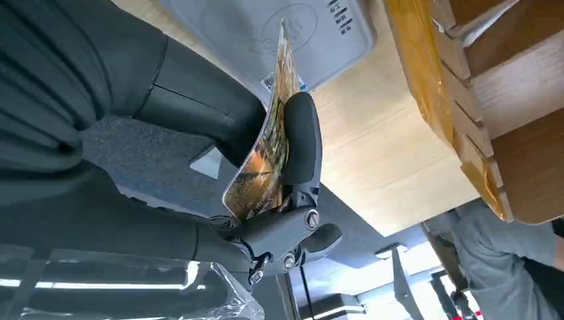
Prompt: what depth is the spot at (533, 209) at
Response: 17.5 cm

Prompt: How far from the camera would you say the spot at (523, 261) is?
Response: 56.0 cm

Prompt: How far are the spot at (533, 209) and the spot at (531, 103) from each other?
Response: 6.8 cm

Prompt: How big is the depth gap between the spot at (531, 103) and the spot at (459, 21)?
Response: 6.6 cm

